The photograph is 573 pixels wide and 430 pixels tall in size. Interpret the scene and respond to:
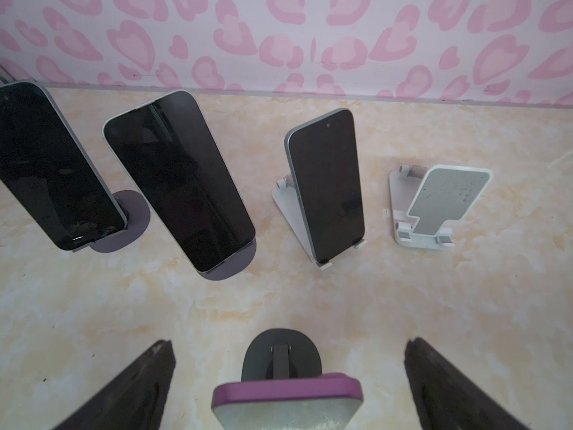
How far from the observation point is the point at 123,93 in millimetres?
439

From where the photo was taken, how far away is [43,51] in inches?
16.93

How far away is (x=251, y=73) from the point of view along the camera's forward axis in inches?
17.44

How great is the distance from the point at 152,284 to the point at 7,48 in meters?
0.509

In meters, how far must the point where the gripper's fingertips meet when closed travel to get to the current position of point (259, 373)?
0.186

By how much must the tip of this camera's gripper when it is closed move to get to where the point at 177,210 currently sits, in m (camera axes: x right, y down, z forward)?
(-0.096, -0.054, 0.115)

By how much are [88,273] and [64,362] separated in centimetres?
8.8

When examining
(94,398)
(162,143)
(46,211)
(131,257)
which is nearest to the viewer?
(94,398)

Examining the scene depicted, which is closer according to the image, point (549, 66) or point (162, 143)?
point (162, 143)

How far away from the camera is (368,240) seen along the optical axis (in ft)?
1.033

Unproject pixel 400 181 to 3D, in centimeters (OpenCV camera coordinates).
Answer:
(16.8, -4.6, 35.3)

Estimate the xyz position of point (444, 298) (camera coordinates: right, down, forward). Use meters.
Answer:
(0.186, 0.092, 0.283)

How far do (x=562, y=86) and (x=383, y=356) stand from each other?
0.551 meters

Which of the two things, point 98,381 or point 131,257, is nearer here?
point 98,381

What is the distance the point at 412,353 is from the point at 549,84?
1.953ft

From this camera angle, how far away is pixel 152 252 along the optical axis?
30.6 cm

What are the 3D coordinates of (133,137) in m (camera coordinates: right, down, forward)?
(-0.112, -0.053, 0.177)

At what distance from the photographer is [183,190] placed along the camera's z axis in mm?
208

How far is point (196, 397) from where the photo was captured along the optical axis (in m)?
0.239

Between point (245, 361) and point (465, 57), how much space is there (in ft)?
1.749

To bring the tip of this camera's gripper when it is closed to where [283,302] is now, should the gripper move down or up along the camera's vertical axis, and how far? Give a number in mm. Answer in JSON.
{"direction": "down", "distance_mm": 45}

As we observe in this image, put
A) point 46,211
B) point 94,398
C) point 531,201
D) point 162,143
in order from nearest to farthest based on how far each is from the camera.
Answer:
1. point 94,398
2. point 162,143
3. point 46,211
4. point 531,201

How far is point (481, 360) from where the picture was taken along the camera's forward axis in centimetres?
25.5

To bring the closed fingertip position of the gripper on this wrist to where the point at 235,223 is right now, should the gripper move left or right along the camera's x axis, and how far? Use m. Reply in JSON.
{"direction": "left", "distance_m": 0.052}

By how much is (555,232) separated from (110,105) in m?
0.709

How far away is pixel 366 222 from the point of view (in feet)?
1.072

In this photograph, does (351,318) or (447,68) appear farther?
(447,68)
